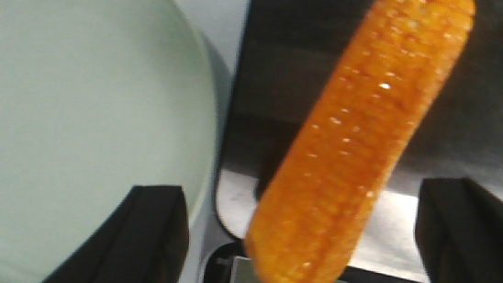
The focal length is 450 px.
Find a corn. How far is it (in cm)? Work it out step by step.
Location: (395, 66)
Edge pixels: (319, 98), (406, 145)
Apparent size = √((406 − 319)² + (145 − 98)²) = 99 px
Real size ≈ 3.4 cm
Depth = focal length × real size ÷ apparent size = 450 × 3.4 ÷ 99 = 15.5 cm
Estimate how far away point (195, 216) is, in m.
0.211
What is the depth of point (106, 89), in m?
0.248
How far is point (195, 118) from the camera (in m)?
0.231
